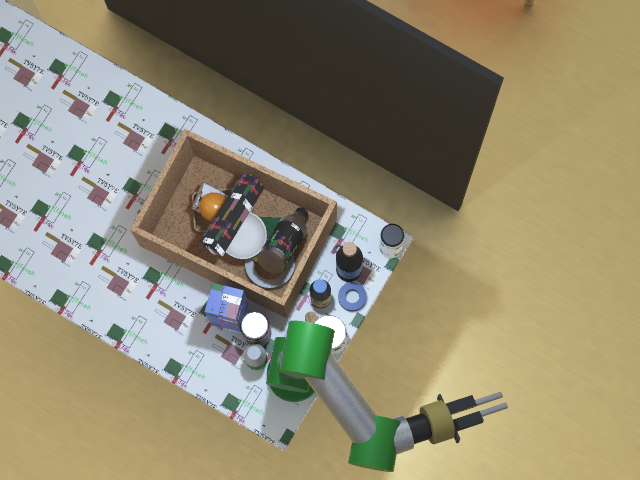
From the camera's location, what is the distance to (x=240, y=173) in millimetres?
3495

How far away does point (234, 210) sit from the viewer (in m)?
3.333

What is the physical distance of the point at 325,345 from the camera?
2.981m

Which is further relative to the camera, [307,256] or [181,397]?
[181,397]

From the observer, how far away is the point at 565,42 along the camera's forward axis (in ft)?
14.908

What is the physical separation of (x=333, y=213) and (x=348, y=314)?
24.5cm

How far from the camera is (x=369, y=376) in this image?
433.8 cm

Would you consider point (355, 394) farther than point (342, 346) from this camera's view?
No

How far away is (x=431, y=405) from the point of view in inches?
121.77

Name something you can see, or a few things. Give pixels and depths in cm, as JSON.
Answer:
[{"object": "bottle", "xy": [320, 293], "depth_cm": 333.8}]

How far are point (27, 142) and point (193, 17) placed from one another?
768mm

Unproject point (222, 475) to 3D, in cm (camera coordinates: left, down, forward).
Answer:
(27.5, 66.4, 428.4)

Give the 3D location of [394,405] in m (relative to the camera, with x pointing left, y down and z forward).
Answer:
(-0.212, 0.471, 4.319)

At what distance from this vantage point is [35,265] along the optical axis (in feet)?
11.503

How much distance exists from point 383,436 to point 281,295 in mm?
560

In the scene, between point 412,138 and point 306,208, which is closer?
point 306,208

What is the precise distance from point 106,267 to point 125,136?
316 millimetres

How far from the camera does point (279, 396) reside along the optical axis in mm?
3402
